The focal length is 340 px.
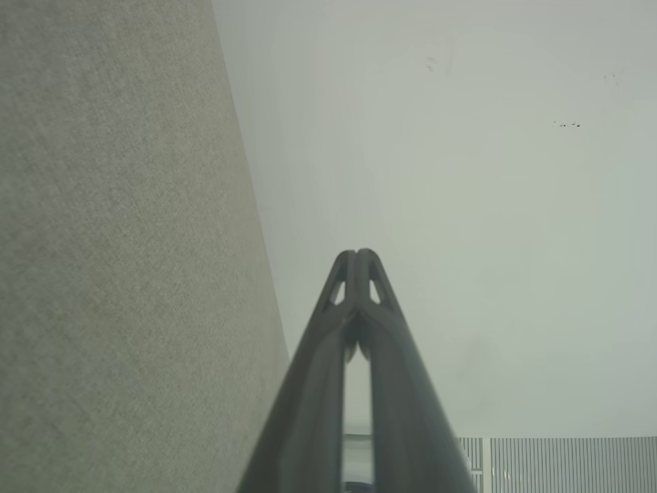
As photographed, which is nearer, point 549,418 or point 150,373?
point 150,373

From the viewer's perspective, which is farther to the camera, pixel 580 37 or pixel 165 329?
pixel 580 37

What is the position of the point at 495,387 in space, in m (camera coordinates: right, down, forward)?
(0.496, 0.423, 0.952)

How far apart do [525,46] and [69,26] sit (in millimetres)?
554

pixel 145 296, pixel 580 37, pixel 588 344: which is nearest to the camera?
pixel 145 296

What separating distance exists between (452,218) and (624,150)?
327mm

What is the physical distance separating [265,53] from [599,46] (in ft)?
1.688

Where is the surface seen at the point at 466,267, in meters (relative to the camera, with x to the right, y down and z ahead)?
(0.304, 0.047, 0.711)

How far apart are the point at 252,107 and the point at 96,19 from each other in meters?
0.425

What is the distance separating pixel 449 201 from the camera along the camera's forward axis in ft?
2.050

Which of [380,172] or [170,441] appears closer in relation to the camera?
[170,441]

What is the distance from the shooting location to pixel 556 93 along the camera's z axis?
48.8 cm

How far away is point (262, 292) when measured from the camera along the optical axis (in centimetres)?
38.8

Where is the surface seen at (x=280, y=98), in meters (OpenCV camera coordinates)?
(-0.080, -0.245, 0.555)

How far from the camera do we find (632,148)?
51.5 centimetres

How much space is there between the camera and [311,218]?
26.97 inches

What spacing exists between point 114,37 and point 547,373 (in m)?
1.095

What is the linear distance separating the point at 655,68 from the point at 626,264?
0.407 meters

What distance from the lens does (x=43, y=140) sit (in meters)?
0.144

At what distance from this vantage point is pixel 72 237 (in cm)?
15.9

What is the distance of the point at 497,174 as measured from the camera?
58.1 cm

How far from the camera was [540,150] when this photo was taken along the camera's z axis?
21.41 inches

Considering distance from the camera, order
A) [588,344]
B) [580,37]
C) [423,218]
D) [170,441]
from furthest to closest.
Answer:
[588,344]
[423,218]
[580,37]
[170,441]
